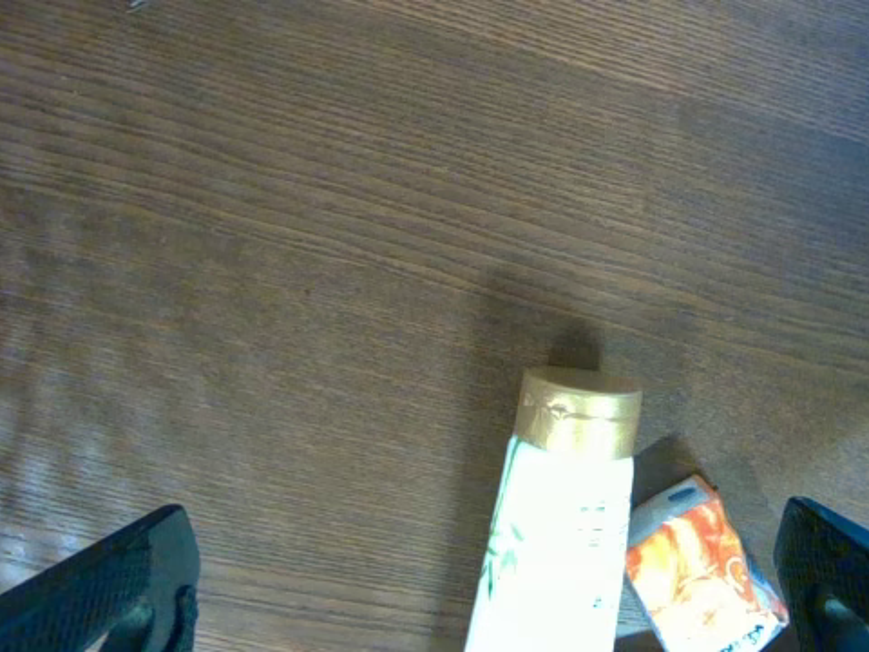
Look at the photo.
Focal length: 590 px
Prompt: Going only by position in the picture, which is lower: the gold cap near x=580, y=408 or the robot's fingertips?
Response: The robot's fingertips.

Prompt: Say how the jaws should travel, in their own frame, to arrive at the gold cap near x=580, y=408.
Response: 3.3 centimetres to the right, 4.9 centimetres down and 11.0 centimetres forward.

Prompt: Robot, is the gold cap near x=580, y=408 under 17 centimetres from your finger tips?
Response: Yes.

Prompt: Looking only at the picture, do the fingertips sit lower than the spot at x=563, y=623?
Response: No.

